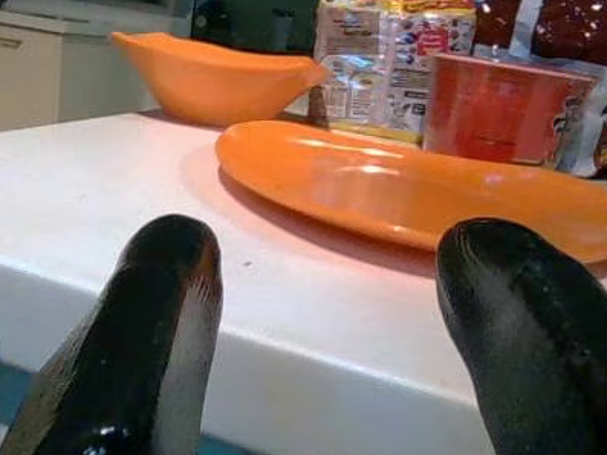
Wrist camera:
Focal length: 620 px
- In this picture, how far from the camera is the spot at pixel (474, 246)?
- ~9.3 centimeters
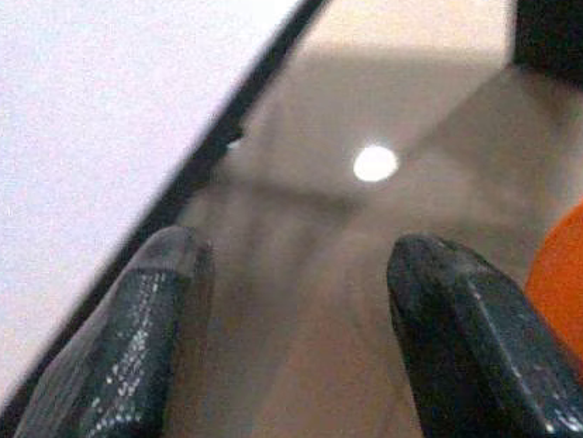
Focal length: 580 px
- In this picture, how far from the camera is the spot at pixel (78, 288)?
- ~15.4 centimeters
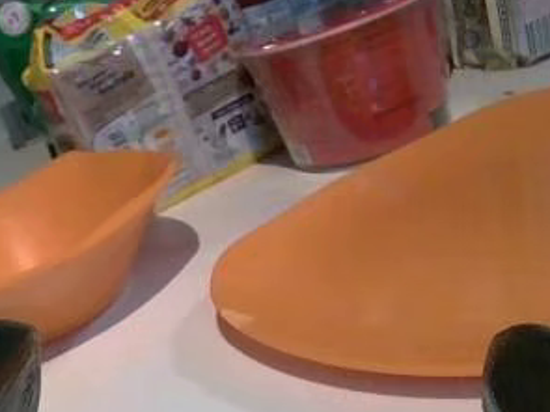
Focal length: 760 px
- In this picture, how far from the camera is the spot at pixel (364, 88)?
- ~44.4 centimeters
